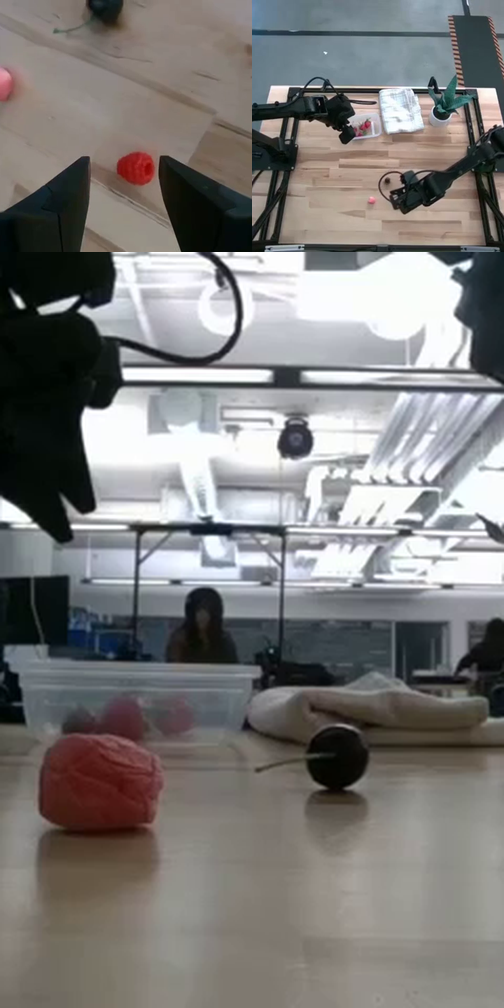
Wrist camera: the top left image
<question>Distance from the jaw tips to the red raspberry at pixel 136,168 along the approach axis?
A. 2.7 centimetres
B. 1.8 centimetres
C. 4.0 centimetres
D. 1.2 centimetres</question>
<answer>C.</answer>
